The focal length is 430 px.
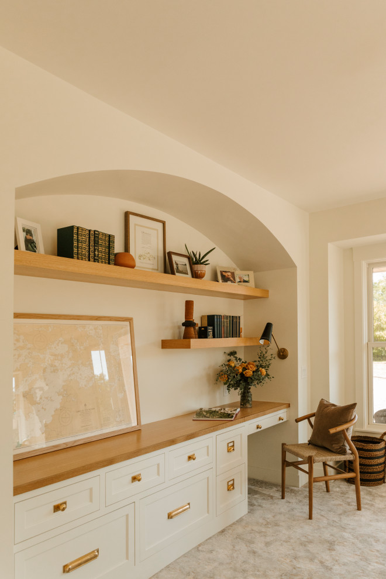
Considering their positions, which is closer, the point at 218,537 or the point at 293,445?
the point at 218,537

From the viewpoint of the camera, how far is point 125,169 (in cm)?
253

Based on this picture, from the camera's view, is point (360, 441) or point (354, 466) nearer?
point (354, 466)

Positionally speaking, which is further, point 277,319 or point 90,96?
point 277,319

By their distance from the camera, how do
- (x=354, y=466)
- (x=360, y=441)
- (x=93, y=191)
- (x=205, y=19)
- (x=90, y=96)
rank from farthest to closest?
(x=360, y=441), (x=354, y=466), (x=93, y=191), (x=90, y=96), (x=205, y=19)

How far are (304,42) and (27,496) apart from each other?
2.34 meters

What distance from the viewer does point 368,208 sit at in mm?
4117

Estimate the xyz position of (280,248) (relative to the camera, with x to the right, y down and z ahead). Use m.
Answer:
(0.82, -0.38, 4.02)

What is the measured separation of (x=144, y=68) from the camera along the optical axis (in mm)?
2090

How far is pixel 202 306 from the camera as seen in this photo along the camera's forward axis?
3922 millimetres

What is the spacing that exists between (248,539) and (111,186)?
2573 mm

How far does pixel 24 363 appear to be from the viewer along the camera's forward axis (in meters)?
2.39

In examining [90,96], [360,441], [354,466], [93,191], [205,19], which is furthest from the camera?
[360,441]

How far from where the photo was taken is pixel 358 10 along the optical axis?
5.66 feet

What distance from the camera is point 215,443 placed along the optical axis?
122 inches

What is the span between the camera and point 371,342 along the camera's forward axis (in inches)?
178

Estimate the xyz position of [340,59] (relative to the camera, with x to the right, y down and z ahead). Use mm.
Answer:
(690, -1080, 2023)

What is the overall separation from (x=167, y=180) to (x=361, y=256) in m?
2.55

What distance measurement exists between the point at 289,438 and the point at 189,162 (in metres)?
2.73

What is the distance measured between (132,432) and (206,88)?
2.17 meters

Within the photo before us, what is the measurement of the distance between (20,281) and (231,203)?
1.75 metres

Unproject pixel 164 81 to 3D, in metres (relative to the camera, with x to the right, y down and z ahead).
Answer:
(-0.15, -1.06, 2.20)

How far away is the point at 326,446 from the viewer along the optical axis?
11.6ft
